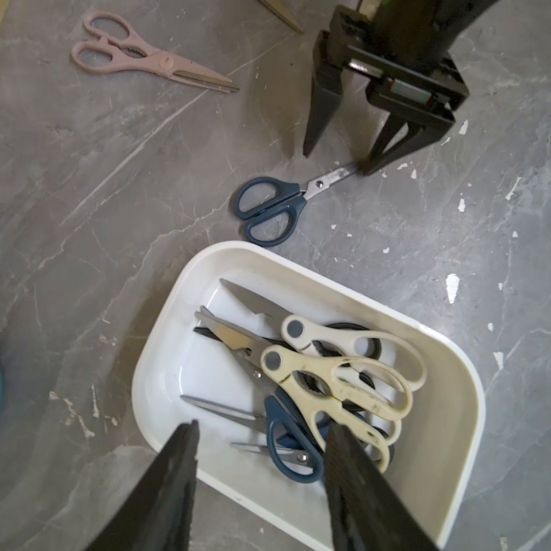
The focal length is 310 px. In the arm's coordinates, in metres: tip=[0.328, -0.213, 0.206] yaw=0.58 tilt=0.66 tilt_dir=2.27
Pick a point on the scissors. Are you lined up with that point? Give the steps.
Scissors: at (149, 58)
Spot straight below the gripper: (276, 368)
Offset right in the picture: about -0.140 m
Offset up in the picture: about 0.315 m
Picture right, in the arm's axes = (cos(yaw), sin(yaw)) = (cos(0.58), sin(0.58)) = (0.836, 0.548)
Picture up, in the arm's axes = (-sin(yaw), cos(yaw)) = (-0.548, 0.836)
Move = offset right * picture right + offset up * picture up = -0.140 * (0.836, 0.548) + 0.315 * (-0.548, 0.836) = (-0.290, 0.187) m
Target = tip + move = (0.328, -0.213) + (-0.290, 0.187) = (0.038, -0.026) m
Distance to move = sqrt((-0.290)^2 + 0.187^2) = 0.345 m
Lined up (within 0.02 m)? 0.345 >= 0.02, so no
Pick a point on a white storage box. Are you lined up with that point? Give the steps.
White storage box: at (186, 364)
Spot straight below the gripper: (276, 368)
Offset right in the picture: about -0.087 m
Offset up in the picture: about -0.001 m
Picture right, in the arm's axes = (cos(yaw), sin(yaw)) = (cos(0.58), sin(0.58)) = (0.836, 0.548)
Picture up, in the arm's axes = (-sin(yaw), cos(yaw)) = (-0.548, 0.836)
Move = offset right * picture right + offset up * picture up = -0.087 * (0.836, 0.548) + (-0.001) * (-0.548, 0.836) = (-0.072, -0.049) m
Target = tip + move = (0.328, -0.213) + (-0.072, -0.049) = (0.256, -0.262) m
Distance to move = sqrt((-0.072)^2 + (-0.049)^2) = 0.087 m
Lined up (within 0.02 m)? 0.087 >= 0.02, so no
